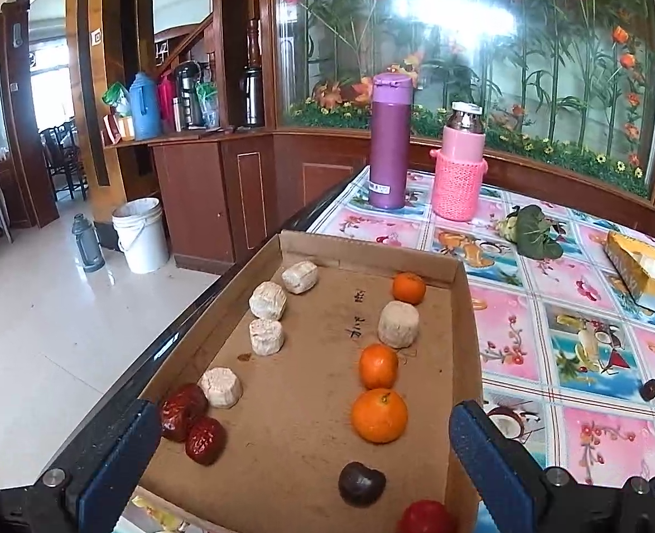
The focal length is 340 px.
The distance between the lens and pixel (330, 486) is 0.173 m.
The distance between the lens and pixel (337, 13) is 1.164 m.
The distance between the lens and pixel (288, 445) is 0.198 m.
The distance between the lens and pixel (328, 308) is 0.322 m.
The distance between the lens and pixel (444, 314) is 0.319 m.
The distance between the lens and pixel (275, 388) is 0.238 m.
